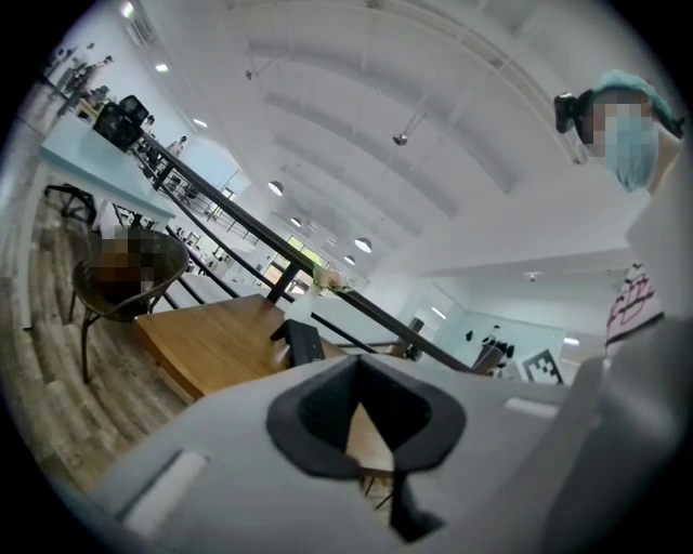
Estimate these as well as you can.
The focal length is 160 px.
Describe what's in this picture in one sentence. A tilted fisheye view from a gripper in a bright, white, high-ceilinged workspace, with a wooden table by a dark railing, a round-backed chair on the left and a person in a face mask and hair cover on the right.
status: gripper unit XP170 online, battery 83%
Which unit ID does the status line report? Unit XP170
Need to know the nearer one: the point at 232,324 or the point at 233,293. The point at 232,324.
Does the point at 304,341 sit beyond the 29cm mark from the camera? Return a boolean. True
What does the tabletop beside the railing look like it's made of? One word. Wood
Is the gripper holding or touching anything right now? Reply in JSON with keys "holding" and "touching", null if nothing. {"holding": null, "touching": null}
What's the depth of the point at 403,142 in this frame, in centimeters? 186.6cm.
